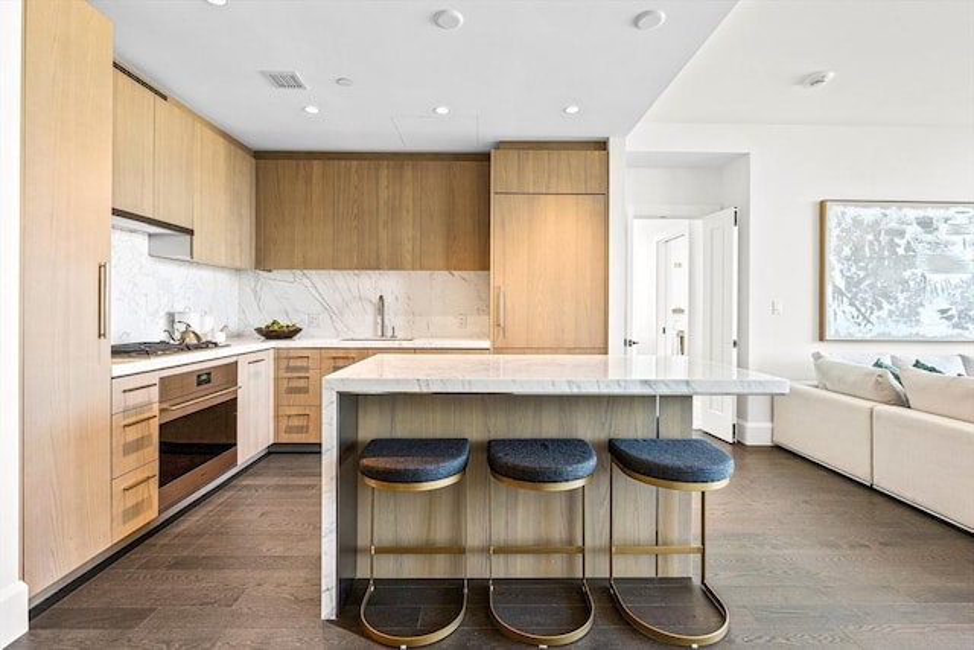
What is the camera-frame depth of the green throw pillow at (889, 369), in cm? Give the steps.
Opposite edges: (872, 363), (902, 384)
Real span parallel to the image plane ≈ 26.2 cm
Span in pixels = √((902 − 872)² + (384 − 363)²) = 37 px
Focal length ≈ 520 px
Depth = focal length × real span ÷ span in pixels = 520 × 26.2 ÷ 37 = 368.2 cm
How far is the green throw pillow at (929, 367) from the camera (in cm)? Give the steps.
Opposite edges: (913, 362), (943, 373)
Real span parallel to the image plane ≈ 22.5 cm
Span in pixels = √((943 − 913)² + (373 − 362)²) = 32 px
Depth = focal length × real span ÷ span in pixels = 520 × 22.5 ÷ 32 = 365.6 cm
